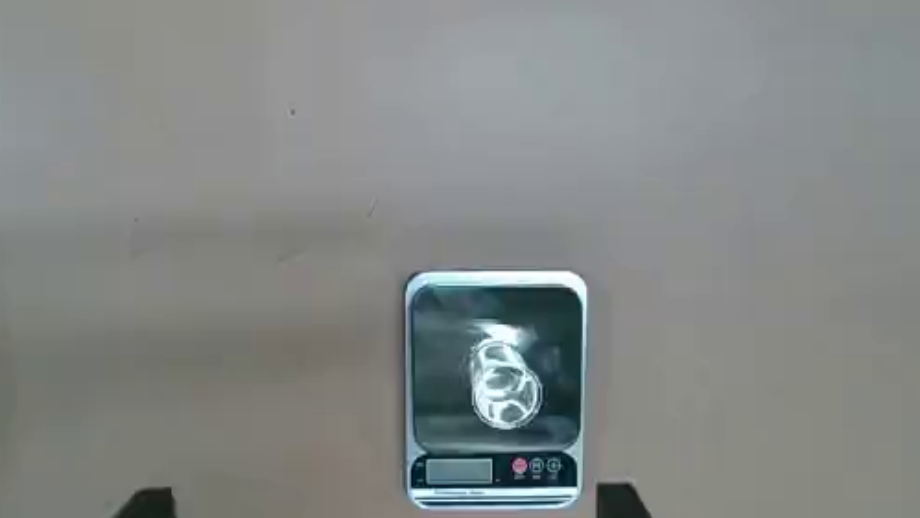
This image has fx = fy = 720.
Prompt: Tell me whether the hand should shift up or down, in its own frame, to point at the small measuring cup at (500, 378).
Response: down

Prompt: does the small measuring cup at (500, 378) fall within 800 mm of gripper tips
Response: yes

